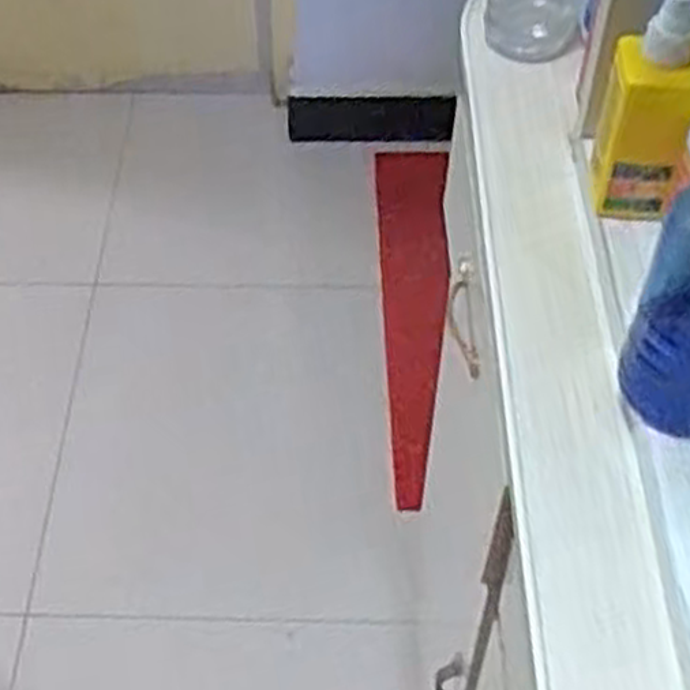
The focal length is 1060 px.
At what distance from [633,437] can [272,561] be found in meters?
1.024

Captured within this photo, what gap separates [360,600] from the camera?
4.885 feet

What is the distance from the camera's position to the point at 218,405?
1738 mm

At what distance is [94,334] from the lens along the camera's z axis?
69.27 inches

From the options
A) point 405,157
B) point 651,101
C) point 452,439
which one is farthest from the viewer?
point 405,157

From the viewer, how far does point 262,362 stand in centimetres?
178.3

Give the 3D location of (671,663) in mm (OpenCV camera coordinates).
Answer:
(151, 146, 516)

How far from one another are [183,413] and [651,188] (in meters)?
1.184

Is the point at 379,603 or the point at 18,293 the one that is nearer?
the point at 379,603

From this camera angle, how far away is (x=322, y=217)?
2.146 metres

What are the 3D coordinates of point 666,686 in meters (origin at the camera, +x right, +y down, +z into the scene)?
(0.147, 0.156, 0.512)

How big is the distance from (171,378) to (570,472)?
1.217 m

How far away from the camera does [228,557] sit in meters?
1.550

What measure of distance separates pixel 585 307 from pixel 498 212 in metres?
0.145

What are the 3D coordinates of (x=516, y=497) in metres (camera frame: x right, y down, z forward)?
(0.098, 0.087, 0.630)

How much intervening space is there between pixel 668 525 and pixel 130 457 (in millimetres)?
1210

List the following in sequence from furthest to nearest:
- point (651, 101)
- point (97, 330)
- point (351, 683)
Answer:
1. point (97, 330)
2. point (351, 683)
3. point (651, 101)

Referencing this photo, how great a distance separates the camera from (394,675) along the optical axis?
1.412 metres

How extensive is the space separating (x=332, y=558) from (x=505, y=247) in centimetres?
87.8

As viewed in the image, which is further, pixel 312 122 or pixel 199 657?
pixel 312 122

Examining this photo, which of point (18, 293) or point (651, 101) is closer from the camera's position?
point (651, 101)

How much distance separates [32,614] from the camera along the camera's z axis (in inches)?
57.61

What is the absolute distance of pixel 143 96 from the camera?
214.6cm
